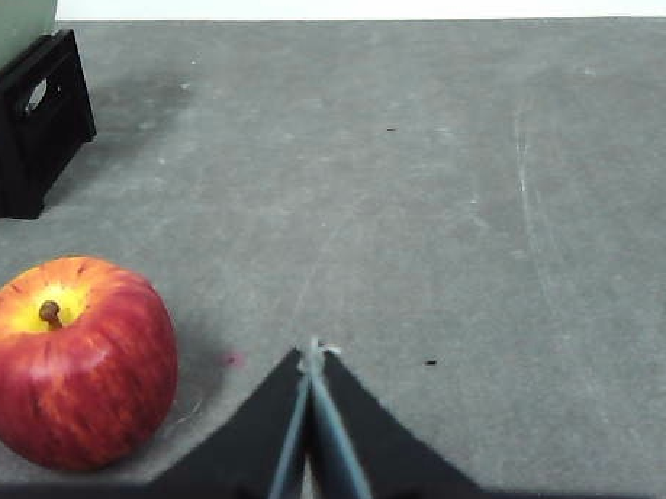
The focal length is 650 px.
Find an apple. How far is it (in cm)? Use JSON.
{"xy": [71, 347], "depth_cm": 21.3}
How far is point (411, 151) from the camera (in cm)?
45.8
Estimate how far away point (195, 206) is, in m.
0.40
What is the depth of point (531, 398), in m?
0.27
